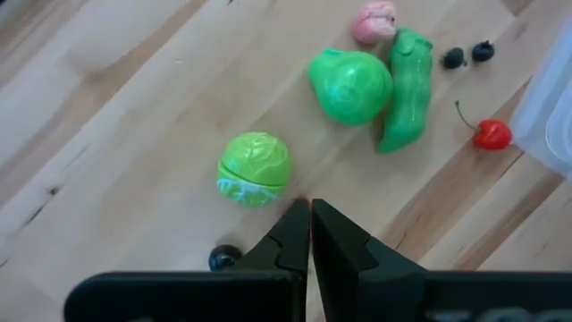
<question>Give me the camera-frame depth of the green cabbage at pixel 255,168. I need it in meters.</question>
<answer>Roughly 0.184 meters.</answer>
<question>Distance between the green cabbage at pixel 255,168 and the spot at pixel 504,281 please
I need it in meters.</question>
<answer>roughly 0.157 meters</answer>
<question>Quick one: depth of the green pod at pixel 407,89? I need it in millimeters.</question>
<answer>Estimated at 202 millimeters.</answer>
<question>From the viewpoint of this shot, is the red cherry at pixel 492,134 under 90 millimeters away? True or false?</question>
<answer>false</answer>
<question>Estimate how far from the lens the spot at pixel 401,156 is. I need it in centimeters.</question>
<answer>It's 23.5 centimeters away.</answer>
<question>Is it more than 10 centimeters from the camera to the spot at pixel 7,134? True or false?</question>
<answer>true</answer>
